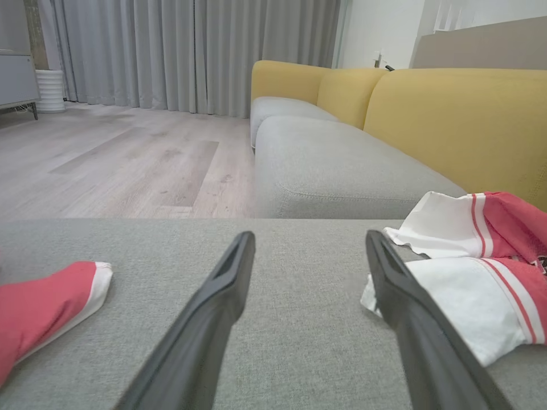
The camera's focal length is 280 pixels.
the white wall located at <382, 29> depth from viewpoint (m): 2.1
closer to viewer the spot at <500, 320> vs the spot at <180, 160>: spot at <500, 320>
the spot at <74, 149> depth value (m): 1.8
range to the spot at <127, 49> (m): 3.2
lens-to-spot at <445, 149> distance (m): 0.9
